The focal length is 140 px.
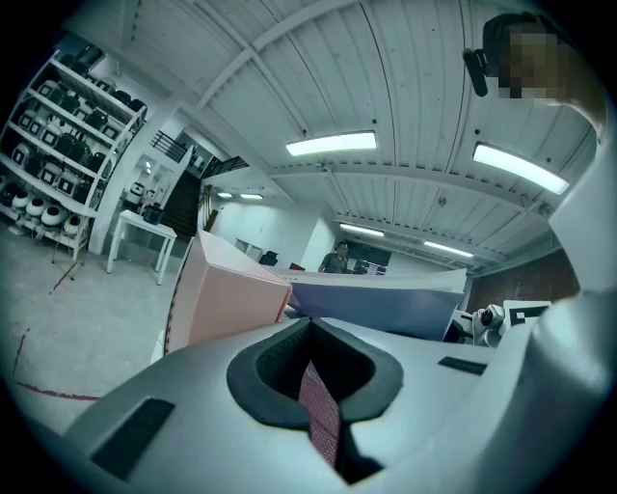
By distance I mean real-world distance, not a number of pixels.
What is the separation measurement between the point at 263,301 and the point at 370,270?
4.909 m

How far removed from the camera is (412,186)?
2.020 m

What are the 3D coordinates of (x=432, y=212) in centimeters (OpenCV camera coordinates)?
(241.3, -66.7, 232.6)

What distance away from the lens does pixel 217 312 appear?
0.078m

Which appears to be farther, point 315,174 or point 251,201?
point 251,201

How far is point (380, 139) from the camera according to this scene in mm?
1512

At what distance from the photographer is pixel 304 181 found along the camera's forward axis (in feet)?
10.644

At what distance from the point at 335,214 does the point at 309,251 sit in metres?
1.439

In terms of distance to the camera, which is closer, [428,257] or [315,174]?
[315,174]

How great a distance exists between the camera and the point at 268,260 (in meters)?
3.289

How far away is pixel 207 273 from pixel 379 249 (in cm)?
510.2

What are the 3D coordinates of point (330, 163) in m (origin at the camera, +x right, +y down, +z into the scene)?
(0.367, -1.475, 2.364)

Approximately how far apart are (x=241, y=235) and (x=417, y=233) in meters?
5.174

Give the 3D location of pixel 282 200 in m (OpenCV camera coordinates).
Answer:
(-0.817, -1.435, 4.336)

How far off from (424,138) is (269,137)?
238.2 centimetres

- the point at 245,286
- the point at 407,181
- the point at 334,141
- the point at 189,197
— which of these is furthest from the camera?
the point at 189,197

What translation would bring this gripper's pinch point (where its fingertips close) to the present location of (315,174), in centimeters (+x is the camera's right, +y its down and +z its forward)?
(10.7, -138.5, 239.7)

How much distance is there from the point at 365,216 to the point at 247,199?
4148 millimetres

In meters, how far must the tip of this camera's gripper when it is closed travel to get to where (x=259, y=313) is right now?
0.046

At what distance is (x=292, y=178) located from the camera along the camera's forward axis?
3268mm

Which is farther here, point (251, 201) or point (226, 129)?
point (251, 201)

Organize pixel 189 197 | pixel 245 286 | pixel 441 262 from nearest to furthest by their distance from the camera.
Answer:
1. pixel 245 286
2. pixel 441 262
3. pixel 189 197

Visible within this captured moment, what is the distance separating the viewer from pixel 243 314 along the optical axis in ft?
0.279

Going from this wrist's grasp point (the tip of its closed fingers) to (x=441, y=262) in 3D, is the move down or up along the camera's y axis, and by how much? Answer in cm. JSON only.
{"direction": "down", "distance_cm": 44.9}

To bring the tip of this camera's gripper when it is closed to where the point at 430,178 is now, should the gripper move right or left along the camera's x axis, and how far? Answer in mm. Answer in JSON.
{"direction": "right", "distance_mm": 1620}

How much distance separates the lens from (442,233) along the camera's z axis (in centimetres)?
275.5

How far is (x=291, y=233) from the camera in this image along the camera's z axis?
3.862 m
